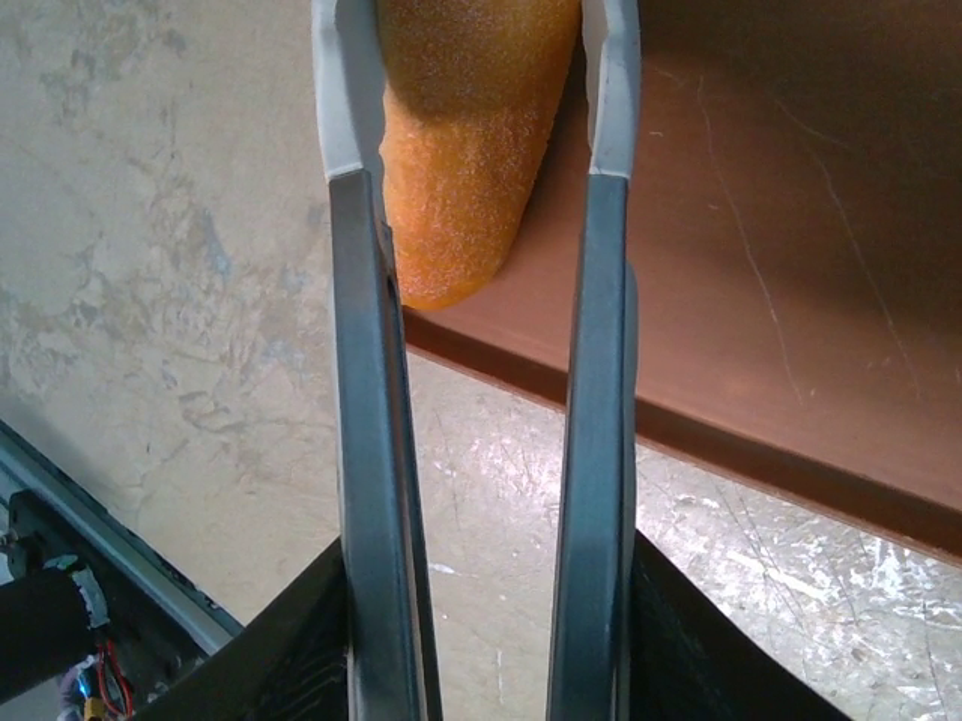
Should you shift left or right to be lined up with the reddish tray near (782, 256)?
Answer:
Right.
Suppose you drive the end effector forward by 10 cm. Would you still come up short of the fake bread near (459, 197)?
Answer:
No.
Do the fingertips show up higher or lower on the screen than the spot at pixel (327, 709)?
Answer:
Higher.
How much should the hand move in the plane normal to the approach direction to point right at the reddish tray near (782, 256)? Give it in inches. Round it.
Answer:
Right by 3 in, then up by 1 in.
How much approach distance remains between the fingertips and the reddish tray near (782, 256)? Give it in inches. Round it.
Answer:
3 in.
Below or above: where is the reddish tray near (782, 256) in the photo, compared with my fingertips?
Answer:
Above.
